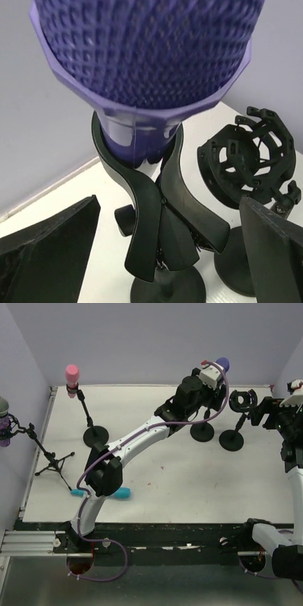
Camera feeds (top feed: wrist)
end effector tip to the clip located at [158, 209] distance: 1.8cm
